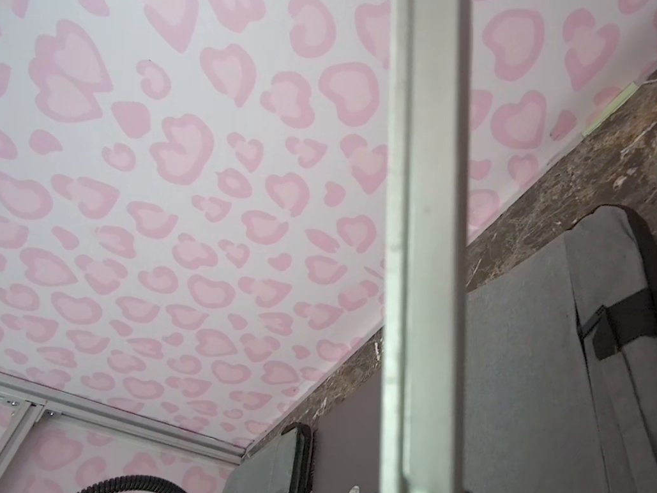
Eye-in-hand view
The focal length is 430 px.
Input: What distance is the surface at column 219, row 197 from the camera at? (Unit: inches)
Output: 25.3
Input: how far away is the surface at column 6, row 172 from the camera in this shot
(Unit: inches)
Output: 25.9
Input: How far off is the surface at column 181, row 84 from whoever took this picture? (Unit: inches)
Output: 21.9
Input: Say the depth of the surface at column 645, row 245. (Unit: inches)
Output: 12.2
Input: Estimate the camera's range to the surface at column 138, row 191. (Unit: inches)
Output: 25.7
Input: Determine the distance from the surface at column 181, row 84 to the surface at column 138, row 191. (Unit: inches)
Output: 6.6
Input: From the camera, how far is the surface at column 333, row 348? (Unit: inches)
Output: 31.6
